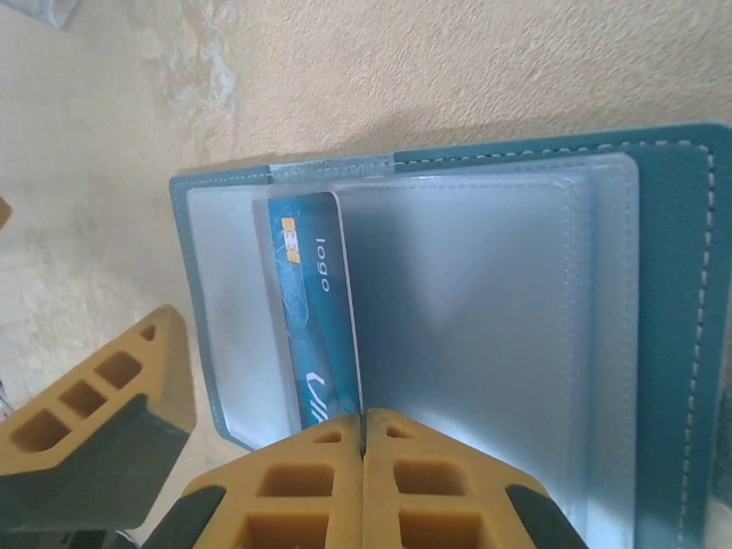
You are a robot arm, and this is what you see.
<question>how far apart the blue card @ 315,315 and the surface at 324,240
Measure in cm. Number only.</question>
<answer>1.9</answer>
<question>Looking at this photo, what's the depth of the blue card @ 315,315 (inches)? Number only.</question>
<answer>4.3</answer>
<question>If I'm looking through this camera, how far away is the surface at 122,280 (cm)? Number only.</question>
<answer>22.2</answer>
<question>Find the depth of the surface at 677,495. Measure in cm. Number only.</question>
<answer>7.8</answer>
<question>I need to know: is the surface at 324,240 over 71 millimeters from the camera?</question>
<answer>Yes.</answer>
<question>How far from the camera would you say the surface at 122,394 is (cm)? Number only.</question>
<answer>12.2</answer>
